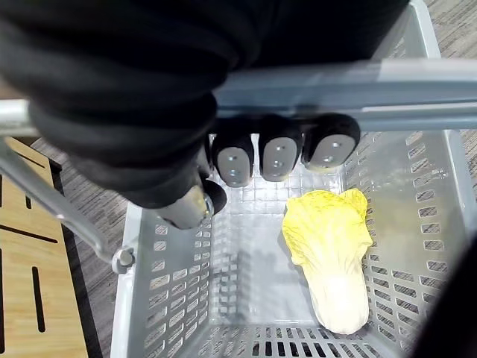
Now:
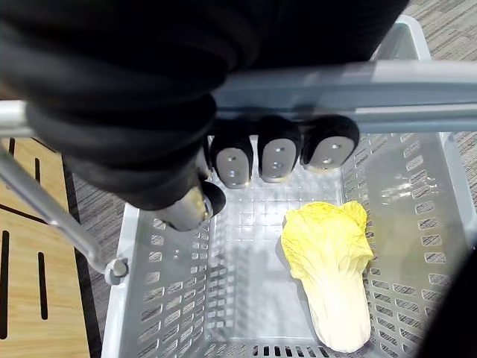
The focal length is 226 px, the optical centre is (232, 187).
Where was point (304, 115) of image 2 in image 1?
on the gripper
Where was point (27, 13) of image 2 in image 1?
on the gripper
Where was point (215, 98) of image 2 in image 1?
on the gripper
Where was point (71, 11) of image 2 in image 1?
on the gripper
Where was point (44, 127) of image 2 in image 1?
on the gripper
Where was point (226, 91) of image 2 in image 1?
on the gripper
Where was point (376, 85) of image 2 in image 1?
on the gripper
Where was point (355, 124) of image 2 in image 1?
on the gripper
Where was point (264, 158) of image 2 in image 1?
on the gripper
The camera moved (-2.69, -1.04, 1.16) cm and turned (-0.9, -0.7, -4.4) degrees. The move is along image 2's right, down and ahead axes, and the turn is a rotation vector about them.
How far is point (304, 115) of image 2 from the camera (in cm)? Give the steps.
Match in image 1: it moves with the camera, so can't triangulate
Estimated depth ≈ 8.1 cm
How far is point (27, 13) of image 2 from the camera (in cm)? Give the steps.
Match in image 1: it moves with the camera, so can't triangulate
Estimated depth ≈ 3.3 cm
